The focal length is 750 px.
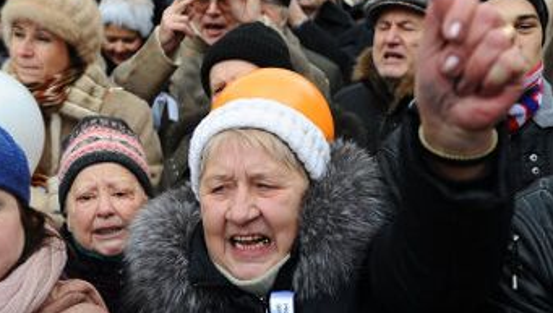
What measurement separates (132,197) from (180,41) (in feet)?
4.90

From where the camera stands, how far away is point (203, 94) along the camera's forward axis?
368cm

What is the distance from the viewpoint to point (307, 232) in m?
1.85

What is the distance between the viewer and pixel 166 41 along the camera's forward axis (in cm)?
389

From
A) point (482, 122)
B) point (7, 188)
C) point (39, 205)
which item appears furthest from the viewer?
point (39, 205)

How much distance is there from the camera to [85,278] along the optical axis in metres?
2.56

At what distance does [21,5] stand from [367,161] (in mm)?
2165

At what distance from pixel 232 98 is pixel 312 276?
0.57 meters

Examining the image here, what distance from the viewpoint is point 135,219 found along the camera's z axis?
208 centimetres

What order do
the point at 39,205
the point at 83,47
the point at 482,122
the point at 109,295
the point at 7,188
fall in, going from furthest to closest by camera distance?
1. the point at 83,47
2. the point at 39,205
3. the point at 109,295
4. the point at 7,188
5. the point at 482,122

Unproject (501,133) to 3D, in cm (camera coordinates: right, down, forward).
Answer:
(41, -4, 140)

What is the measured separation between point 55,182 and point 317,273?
5.48 feet

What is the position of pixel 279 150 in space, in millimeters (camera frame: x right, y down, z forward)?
(8, -17, 1929)

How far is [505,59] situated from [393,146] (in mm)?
1642

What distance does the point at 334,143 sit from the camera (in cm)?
213

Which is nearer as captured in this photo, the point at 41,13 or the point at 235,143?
the point at 235,143

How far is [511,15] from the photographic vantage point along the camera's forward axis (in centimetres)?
316

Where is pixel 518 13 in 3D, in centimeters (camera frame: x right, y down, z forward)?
(101, -60, 318)

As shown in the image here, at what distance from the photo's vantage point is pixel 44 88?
3.40 meters

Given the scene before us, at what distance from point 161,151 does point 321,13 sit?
2.80 m

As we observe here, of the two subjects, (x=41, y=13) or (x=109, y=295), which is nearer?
(x=109, y=295)

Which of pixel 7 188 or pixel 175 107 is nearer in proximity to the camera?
pixel 7 188

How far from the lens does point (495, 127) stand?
1394 millimetres
